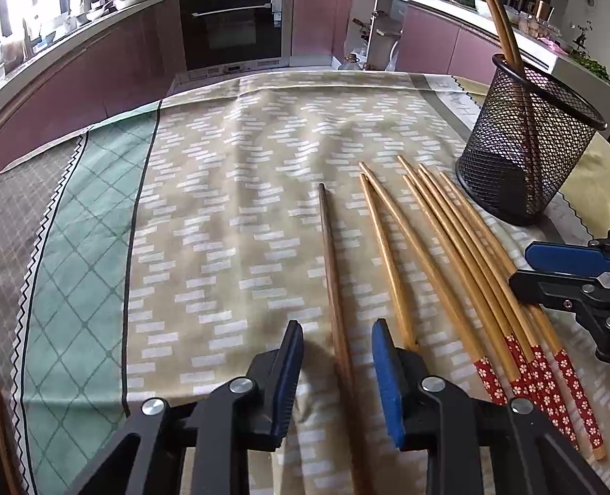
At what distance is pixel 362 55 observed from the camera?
1.602 metres

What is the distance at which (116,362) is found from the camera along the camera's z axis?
116mm

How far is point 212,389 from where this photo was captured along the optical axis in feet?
0.370

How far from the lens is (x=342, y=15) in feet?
5.600

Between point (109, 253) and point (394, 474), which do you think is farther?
point (109, 253)

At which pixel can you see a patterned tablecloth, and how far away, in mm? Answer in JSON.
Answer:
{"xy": [217, 212], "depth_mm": 173}

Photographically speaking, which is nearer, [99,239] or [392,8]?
[99,239]

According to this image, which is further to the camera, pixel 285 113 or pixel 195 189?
pixel 285 113

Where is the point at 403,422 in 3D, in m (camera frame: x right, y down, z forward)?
(0.025, 0.045, 0.065)

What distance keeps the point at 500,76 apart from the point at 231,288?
0.197 meters

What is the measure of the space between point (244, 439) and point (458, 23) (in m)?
1.189

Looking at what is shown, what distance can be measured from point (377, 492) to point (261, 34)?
2481 mm

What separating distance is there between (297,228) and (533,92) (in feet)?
0.512

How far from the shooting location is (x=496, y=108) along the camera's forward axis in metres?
0.144

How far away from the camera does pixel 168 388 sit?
111 millimetres

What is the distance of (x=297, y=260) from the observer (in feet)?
0.506

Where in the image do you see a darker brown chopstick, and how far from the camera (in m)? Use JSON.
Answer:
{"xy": [331, 255], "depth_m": 0.154}

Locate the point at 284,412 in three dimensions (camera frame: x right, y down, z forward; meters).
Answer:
(-0.007, 0.048, 0.078)

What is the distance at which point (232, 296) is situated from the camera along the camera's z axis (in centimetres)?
14.1
